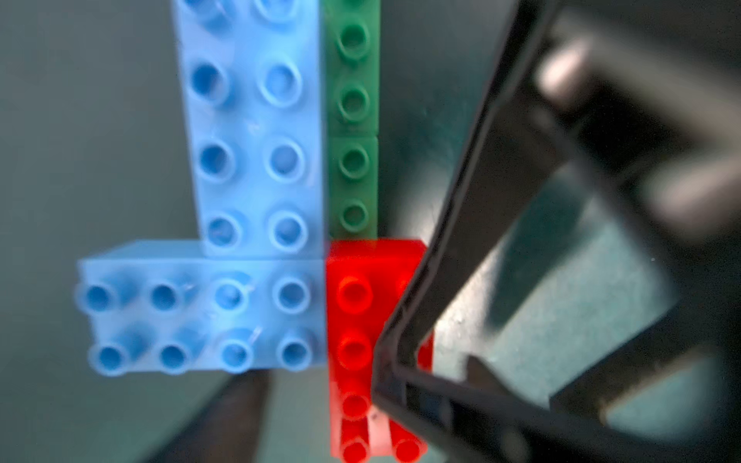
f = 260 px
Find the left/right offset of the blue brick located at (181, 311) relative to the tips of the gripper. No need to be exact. left 5cm
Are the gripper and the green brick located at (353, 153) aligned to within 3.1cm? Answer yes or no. no
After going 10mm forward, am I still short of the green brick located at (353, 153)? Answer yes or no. yes
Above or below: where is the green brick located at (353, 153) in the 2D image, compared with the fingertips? above
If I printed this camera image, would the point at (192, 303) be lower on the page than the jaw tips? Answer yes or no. no
